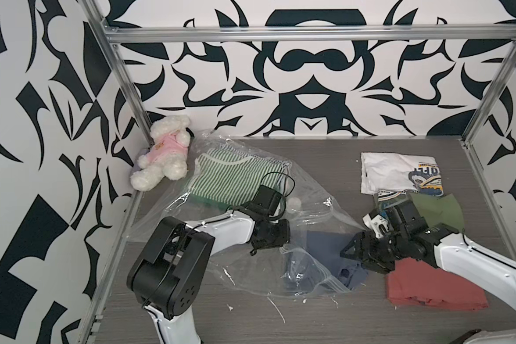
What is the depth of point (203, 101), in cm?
114.4
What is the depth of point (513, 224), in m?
1.030
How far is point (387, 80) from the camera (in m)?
1.096
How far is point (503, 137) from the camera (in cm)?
107.7
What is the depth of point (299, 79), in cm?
108.7
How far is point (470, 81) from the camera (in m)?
1.094
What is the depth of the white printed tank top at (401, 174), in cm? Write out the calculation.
Edge pixels: (361, 171), (441, 176)
Actual size ≈ 25.8 cm
Apparent size = √((441 − 361)² + (176 − 171)²) = 80 px
Focal length ≈ 330 px
Depth = focal length × actual size / apparent size = 330 × 25.8 / 80 = 106.4 cm
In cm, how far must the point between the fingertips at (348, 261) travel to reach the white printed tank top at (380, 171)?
38.3
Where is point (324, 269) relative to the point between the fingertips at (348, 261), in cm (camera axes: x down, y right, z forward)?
1.4, -6.1, -2.4
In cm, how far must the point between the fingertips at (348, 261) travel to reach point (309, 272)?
10.4
